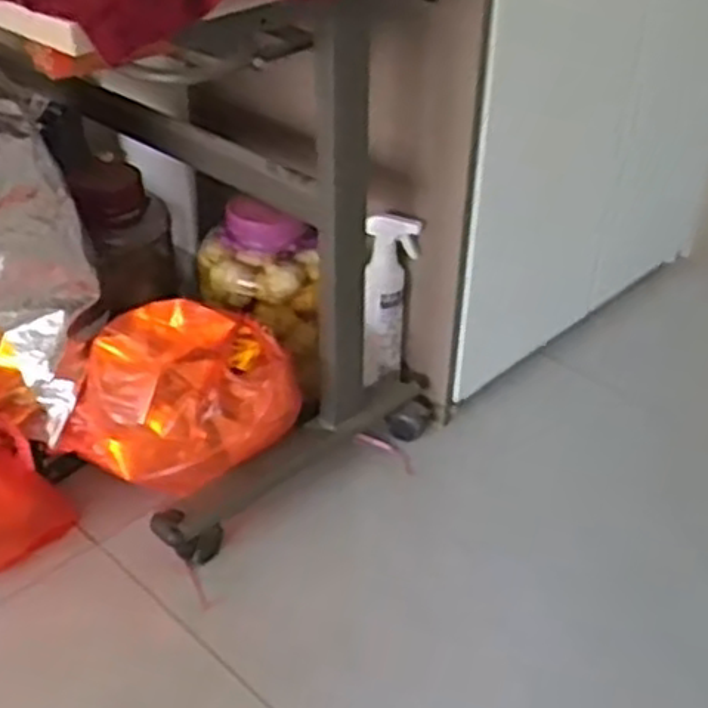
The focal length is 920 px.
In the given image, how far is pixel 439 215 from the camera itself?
1.259 m

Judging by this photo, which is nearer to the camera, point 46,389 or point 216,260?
point 46,389

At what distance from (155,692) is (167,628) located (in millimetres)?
82

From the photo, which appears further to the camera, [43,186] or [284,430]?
[284,430]

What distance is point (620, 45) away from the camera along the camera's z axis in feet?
4.858

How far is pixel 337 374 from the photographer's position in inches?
50.16

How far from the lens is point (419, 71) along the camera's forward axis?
118.4cm

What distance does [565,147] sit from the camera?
1.534m

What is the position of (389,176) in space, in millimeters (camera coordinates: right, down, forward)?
(50, -249, 1296)

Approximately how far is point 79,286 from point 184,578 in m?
0.396

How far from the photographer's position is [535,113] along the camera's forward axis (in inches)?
59.25

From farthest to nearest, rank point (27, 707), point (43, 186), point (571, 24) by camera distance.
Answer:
1. point (571, 24)
2. point (43, 186)
3. point (27, 707)

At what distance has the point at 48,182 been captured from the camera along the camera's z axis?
1.120m

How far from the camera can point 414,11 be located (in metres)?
1.147

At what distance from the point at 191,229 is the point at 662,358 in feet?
2.796

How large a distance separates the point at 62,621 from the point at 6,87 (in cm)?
64.6

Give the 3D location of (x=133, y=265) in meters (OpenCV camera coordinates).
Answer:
(-0.343, -0.138, 1.422)

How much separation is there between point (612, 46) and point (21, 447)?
3.575 feet

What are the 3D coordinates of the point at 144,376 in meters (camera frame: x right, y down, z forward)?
(-0.258, 0.027, 1.123)

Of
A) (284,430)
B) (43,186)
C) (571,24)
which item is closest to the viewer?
(43,186)

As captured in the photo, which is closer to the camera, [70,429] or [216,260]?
[70,429]

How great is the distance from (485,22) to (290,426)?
0.561 meters

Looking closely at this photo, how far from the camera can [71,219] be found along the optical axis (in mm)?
1154
